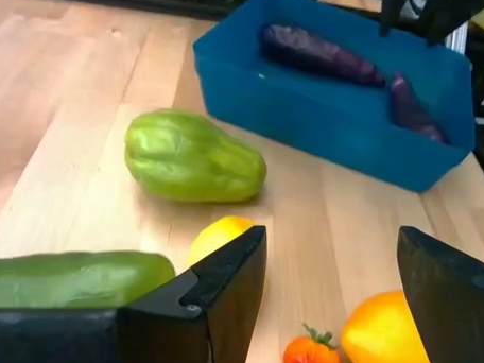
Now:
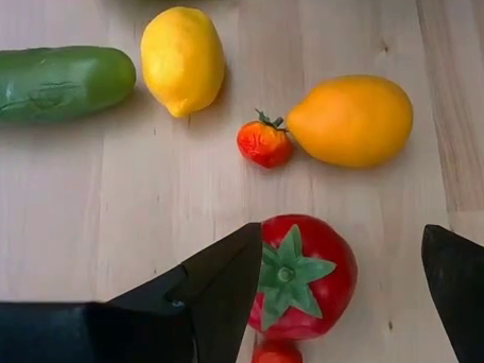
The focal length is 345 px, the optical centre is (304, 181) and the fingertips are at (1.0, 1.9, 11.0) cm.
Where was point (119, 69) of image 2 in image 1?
[160, 275]
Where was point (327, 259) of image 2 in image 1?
out of view
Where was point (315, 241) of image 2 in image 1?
out of view
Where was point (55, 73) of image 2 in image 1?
[92, 282]
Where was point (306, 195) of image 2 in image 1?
out of view
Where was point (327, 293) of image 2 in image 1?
out of view
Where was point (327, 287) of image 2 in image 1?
out of view
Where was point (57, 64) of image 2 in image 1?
[97, 271]
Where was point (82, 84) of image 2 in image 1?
[120, 293]
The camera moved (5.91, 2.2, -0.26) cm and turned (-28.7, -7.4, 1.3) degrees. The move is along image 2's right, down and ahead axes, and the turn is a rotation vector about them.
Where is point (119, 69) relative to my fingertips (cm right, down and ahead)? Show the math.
Same point in image 1: (160, 275)
Lens distortion: small
With the camera's turn undone = (160, 275) rotated by (28.7, 7.4, -1.3) degrees = (212, 101)
Shift in x = 212 - 119 = 93 px
Pixels from centre = 212 - 304 = -92 px
Depth = (focal length · move right - pixels from centre · move ahead) / shift = (345 · 5.91 - (-92) · (-0.26)) / 93 = (2038.95 - 23.92) / 93 = 2015.03 / 93 = 21.7 cm
Right of the camera ≈ -11.8 cm
Down from the camera ≈ -7.1 cm
Offset = (right, down, depth) - fingertips = (-11.8, -7.1, 21.7) - (1.0, 1.9, 11.0) = (-12.8, -9.0, 10.7) cm
Would closing now pinch that exact spot? no
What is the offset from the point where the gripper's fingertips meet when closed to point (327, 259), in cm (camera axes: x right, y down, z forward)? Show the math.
Same point in image 1: out of view, so can't triangulate
Estimated depth ≈ 16.4 cm
Right of the camera = (x - centre x) · depth / focal length = (327 - 304) · 16.4 / 345 = 1.1 cm
Down from the camera = (y - centre y) · depth / focal length = (259 - 181) · 16.4 / 345 = 3.7 cm
Offset = (right, down, depth) - fingertips = (1.1, 3.7, 16.4) - (1.0, 1.9, 11.0) = (0.1, 1.8, 5.4) cm
Would closing now pinch that exact spot? no
